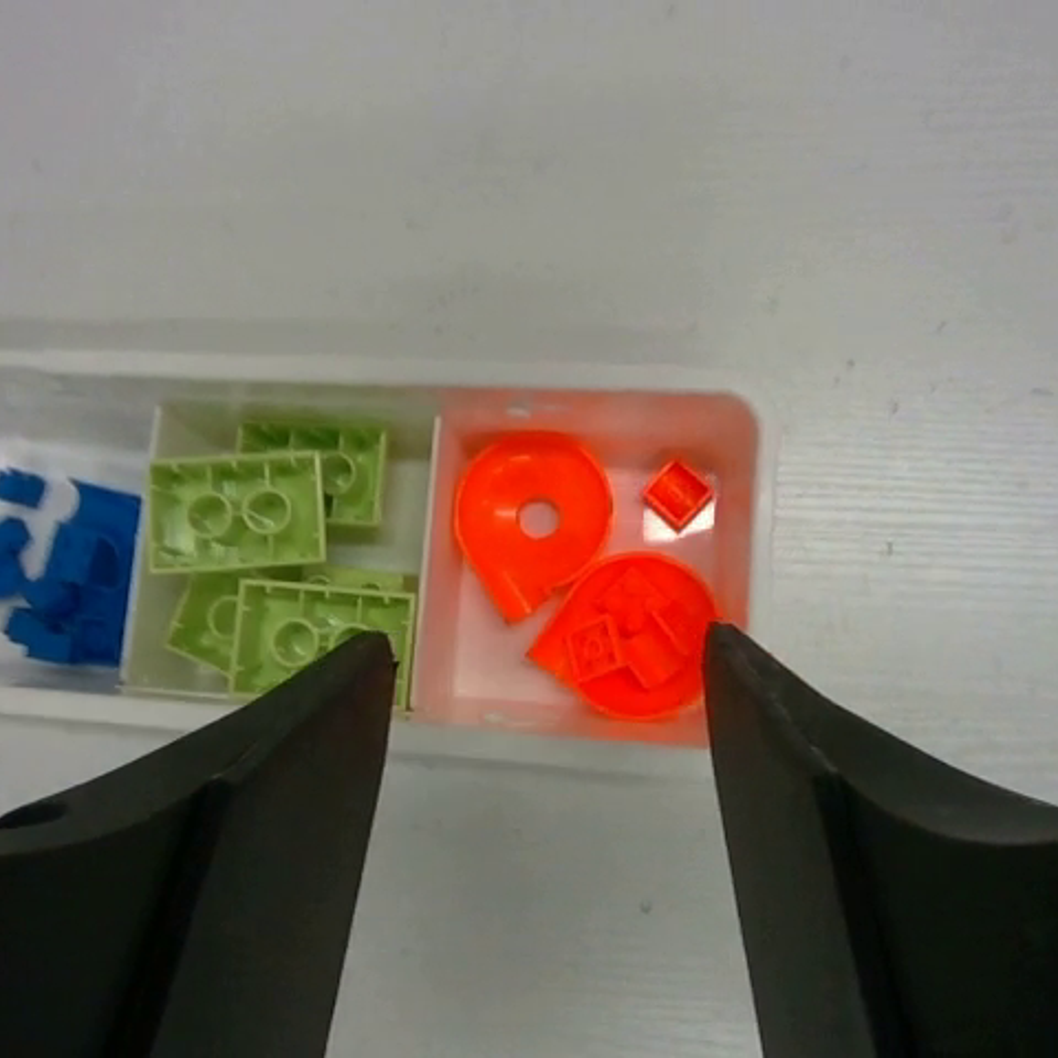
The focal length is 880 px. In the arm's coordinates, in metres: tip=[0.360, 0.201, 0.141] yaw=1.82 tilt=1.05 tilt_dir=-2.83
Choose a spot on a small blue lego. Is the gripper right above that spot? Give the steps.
Small blue lego: pixel (16, 486)
Going straight down, the gripper lands at: (603, 664)
Error right in the image ≈ -0.196 m
Error up in the image ≈ 0.061 m
Image right, in the arm's axes = (cos(yaw), sin(yaw)) = (cos(1.82), sin(1.82)) = (-0.247, 0.969)
Image up, in the arm's axes = (-sin(yaw), cos(yaw)) = (-0.969, -0.247)
Move = error right × image right + error up × image up = -0.196 × (-0.247, 0.969) + 0.061 × (-0.969, -0.247) = (-0.011, -0.205) m
Goal = tip + move = (0.360, 0.201) + (-0.011, -0.205) = (0.349, -0.004) m
Distance to move = √((-0.011)² + (-0.205)²) = 0.205 m
Lined up (within 0.02 m)? 0.205 ≥ 0.02, so no
